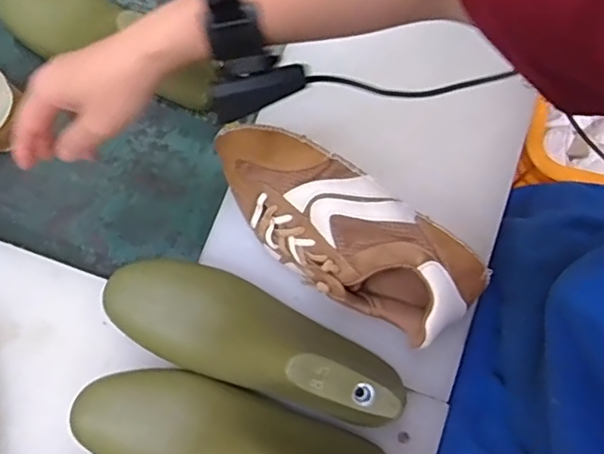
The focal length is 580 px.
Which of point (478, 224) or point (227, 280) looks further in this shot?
point (478, 224)

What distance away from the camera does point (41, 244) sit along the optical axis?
0.578 metres

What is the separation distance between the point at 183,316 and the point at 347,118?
0.223 m

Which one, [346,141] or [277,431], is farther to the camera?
[346,141]

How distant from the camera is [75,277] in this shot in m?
0.526

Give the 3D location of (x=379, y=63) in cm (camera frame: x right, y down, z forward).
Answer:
(6.4, -13.6, 48.4)

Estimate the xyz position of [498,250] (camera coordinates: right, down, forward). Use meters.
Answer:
(0.185, 0.022, 0.549)

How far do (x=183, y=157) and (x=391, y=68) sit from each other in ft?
0.747

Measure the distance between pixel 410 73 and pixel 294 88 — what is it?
13.2cm

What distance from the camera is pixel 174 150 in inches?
23.20

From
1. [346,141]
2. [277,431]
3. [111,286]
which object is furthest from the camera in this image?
[346,141]

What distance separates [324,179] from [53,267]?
0.867ft

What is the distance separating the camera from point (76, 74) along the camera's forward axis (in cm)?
36.5

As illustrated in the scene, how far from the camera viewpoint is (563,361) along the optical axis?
302mm

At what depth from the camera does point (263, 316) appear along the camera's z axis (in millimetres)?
465

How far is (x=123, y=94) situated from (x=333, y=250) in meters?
0.191

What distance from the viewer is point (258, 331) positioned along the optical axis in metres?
0.453

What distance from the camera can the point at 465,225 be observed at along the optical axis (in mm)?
543

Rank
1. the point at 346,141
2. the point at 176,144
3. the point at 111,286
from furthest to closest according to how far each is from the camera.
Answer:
the point at 176,144 → the point at 346,141 → the point at 111,286

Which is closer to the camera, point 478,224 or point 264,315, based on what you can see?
point 264,315

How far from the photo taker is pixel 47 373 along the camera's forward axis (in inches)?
19.75

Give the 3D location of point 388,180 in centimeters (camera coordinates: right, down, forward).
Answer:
(8.1, -4.4, 54.3)

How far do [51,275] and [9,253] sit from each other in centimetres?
4.5
